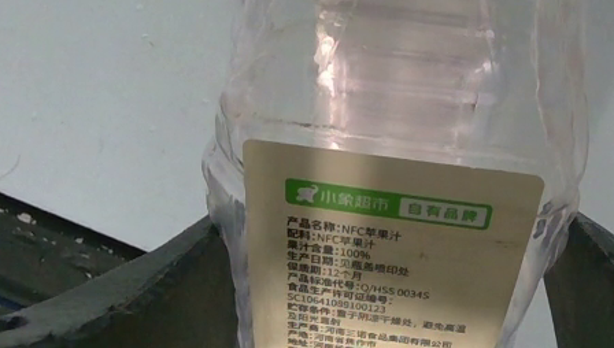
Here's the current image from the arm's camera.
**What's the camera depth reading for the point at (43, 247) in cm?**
~35.4 cm

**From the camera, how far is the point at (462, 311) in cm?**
~11.1 cm

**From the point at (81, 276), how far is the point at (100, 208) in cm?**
~4.4 cm

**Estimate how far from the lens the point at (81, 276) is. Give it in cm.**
~35.5 cm

